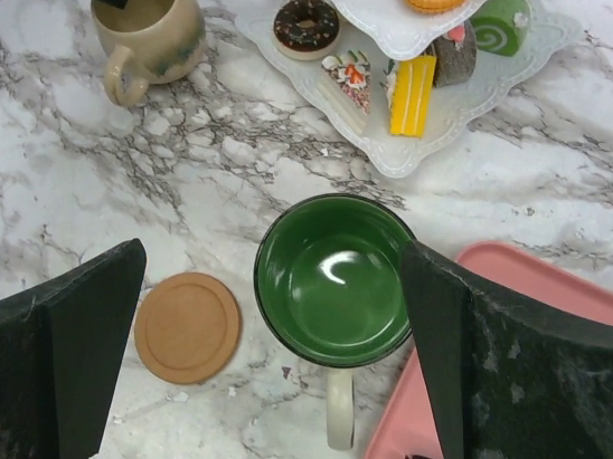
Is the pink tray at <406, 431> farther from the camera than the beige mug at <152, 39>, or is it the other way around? The beige mug
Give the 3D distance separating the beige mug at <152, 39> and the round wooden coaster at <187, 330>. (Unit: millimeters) About 254 mm
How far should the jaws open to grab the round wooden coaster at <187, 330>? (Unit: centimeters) About 8.9 cm
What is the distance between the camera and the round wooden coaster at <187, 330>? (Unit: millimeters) About 362 mm
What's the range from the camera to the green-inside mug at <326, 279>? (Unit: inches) About 14.1 in
